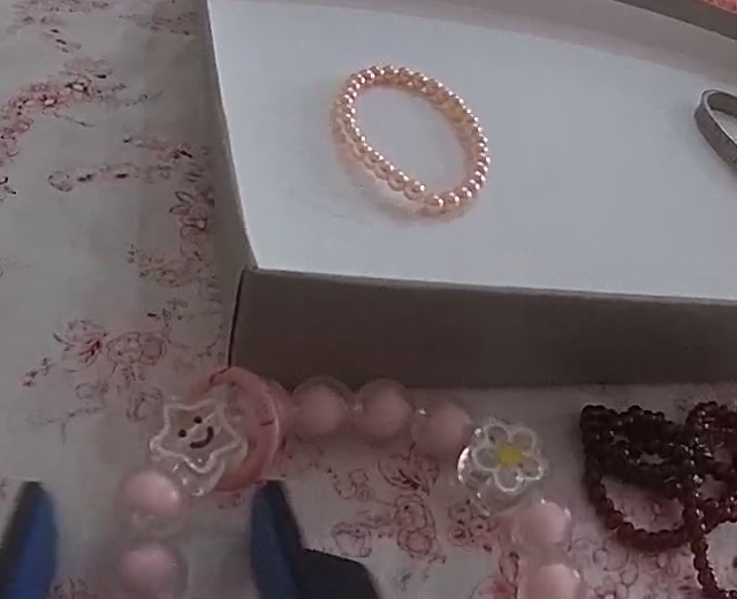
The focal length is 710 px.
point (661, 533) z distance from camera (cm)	14.3
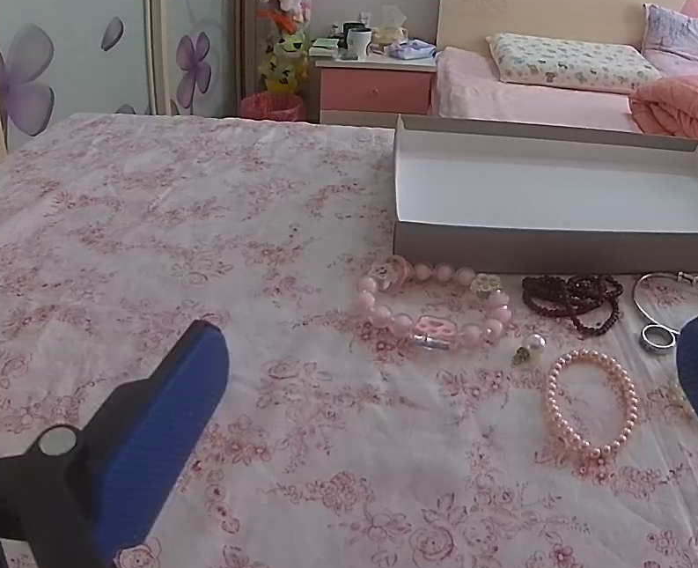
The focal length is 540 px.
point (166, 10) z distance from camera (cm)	145.8
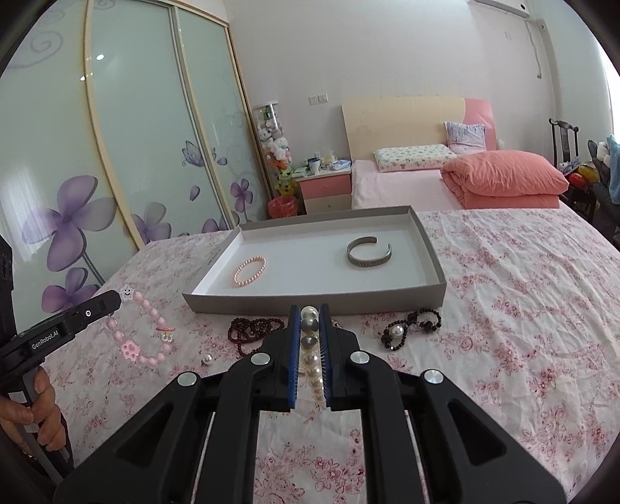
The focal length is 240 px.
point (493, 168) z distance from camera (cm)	83.9
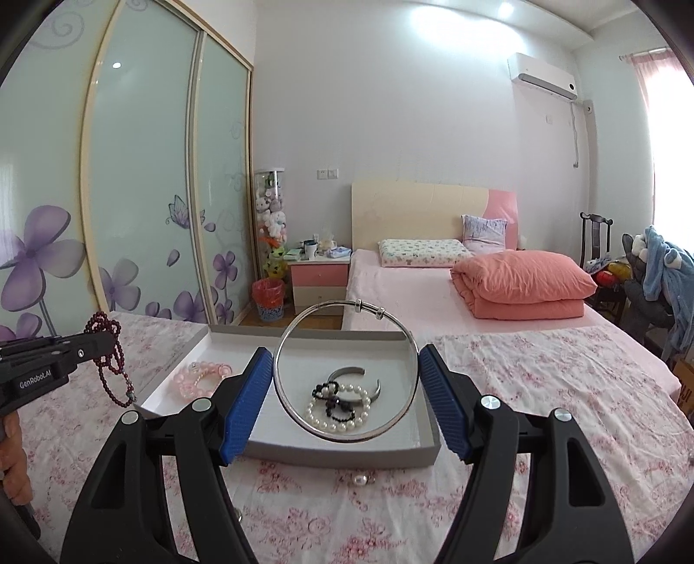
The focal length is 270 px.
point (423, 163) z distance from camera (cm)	199.8
